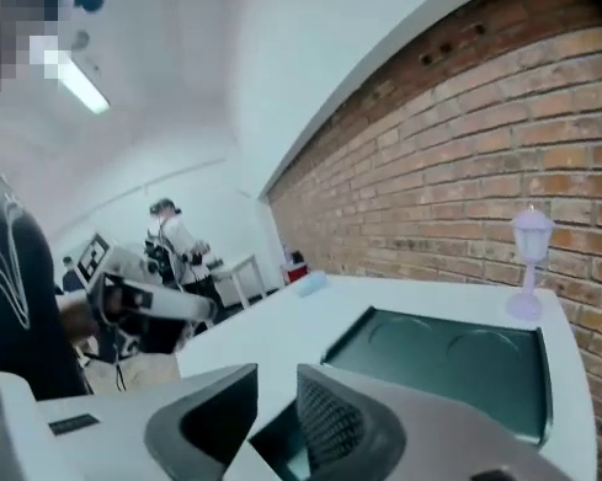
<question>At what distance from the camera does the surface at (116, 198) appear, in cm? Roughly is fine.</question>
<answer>about 179 centimeters</answer>
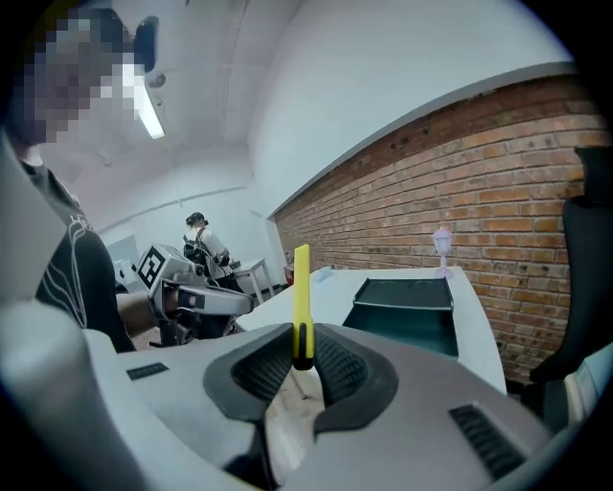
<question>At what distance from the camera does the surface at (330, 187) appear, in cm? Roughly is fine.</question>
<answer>about 112 centimeters</answer>
